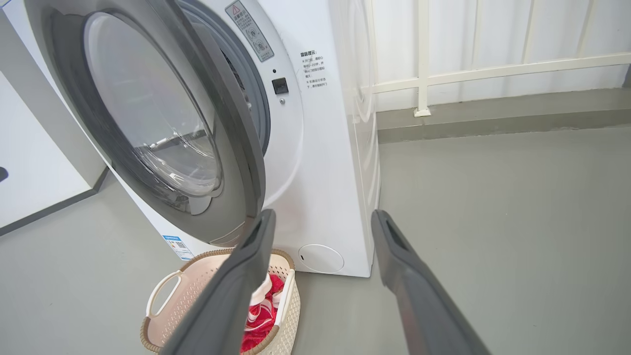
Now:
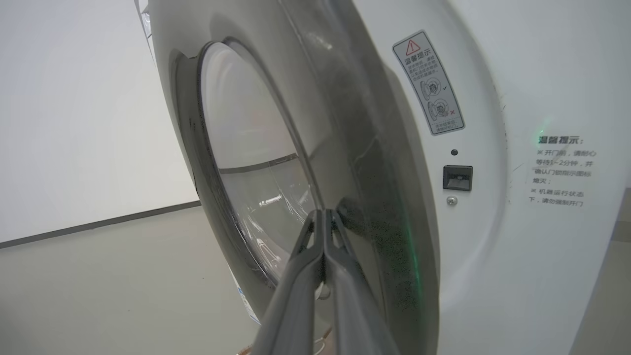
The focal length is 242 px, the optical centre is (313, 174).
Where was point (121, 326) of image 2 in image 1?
[48, 320]
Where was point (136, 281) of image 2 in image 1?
[48, 282]
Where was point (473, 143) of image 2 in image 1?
[280, 64]
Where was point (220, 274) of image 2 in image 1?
[143, 246]
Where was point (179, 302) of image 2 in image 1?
[106, 280]
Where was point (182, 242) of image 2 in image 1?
[88, 235]
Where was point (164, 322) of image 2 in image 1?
[96, 299]
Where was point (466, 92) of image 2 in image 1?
[269, 34]
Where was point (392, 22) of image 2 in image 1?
out of view
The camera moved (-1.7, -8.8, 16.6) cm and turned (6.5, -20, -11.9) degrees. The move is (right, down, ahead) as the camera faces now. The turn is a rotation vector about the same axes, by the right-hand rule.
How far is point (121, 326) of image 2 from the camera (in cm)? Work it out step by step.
In image 1: (48, 320)
Lens distortion: too large to triangulate
Depth ≈ 73.4 cm
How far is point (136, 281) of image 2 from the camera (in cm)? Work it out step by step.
In image 1: (48, 282)
Lens distortion: too large to triangulate
Depth ≈ 93.0 cm
